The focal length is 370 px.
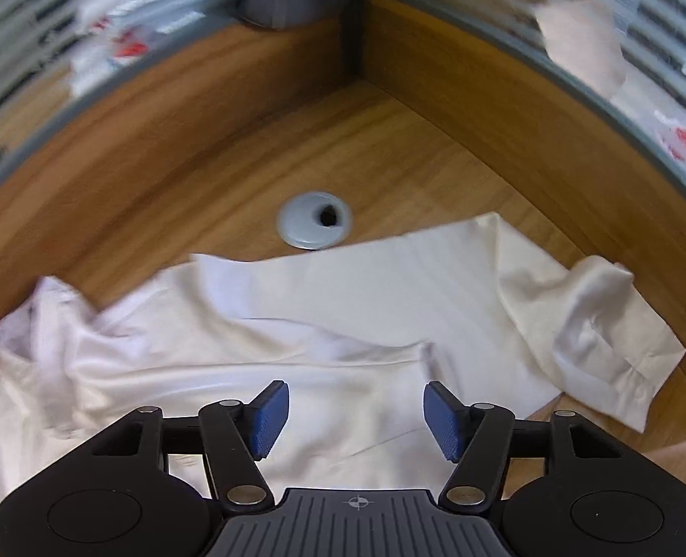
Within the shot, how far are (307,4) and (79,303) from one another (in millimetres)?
321

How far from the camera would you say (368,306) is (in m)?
0.26

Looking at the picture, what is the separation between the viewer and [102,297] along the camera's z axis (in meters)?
0.27

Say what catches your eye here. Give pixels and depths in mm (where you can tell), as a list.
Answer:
- grey cable grommet [314, 220]
- wooden desk [412, 151]: 319 mm
- white shirt [362, 300]: 257 mm

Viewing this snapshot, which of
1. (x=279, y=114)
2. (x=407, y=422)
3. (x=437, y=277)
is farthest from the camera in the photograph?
(x=279, y=114)

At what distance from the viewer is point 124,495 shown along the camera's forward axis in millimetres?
48

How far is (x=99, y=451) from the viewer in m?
0.06

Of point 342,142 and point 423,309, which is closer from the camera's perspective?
point 423,309

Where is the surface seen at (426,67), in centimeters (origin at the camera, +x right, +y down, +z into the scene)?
(7.4, -19.5, 29.7)

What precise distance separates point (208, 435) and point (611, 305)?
10.42 inches

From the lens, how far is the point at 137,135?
0.28 metres

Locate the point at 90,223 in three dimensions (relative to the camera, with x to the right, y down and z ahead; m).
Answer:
(-0.237, -0.053, 0.289)

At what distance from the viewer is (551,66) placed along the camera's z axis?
0.21 m

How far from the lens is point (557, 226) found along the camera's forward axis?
0.949ft

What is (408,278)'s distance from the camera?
0.26 metres

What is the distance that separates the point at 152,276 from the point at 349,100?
9.94 inches

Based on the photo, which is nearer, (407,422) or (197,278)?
(407,422)

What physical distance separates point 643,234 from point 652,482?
0.28 metres
